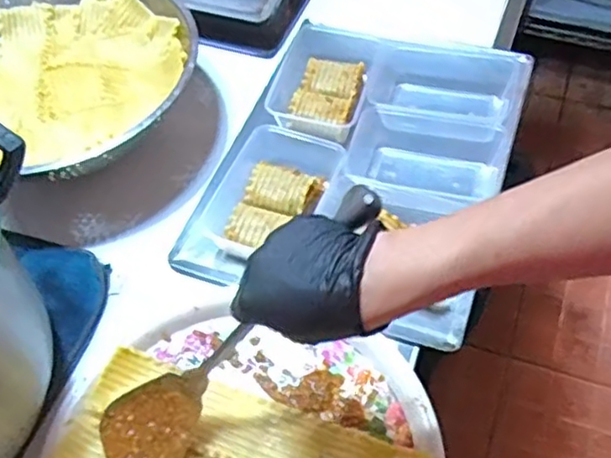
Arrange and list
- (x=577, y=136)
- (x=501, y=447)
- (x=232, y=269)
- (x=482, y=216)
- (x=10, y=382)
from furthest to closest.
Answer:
(x=577, y=136) → (x=501, y=447) → (x=232, y=269) → (x=10, y=382) → (x=482, y=216)

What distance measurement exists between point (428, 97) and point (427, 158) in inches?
4.50

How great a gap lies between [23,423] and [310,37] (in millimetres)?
588

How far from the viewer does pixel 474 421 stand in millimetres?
1416

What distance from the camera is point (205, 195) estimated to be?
0.754 meters

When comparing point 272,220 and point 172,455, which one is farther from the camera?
point 272,220

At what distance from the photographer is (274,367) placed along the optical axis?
63.9 centimetres

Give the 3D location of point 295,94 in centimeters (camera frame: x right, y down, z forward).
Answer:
(-1.2, -17.4, 82.7)

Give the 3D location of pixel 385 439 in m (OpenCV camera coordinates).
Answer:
(0.074, 0.193, 0.589)

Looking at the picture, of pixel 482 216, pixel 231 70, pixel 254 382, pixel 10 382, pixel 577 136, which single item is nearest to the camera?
pixel 482 216

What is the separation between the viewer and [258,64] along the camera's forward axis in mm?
887

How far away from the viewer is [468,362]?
1473 mm

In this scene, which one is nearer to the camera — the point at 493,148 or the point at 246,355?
the point at 246,355

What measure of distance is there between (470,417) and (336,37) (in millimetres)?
929

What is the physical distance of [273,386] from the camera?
0.628 metres

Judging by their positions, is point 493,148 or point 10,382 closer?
point 10,382

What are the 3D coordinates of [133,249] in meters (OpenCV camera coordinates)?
(-0.195, 0.023, 0.729)

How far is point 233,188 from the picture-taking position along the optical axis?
0.749 m

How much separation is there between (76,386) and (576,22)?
172.7 centimetres

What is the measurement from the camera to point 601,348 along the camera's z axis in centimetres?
152.6

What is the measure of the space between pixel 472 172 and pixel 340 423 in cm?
34.6

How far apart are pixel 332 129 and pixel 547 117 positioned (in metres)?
1.492

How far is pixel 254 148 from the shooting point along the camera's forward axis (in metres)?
0.762
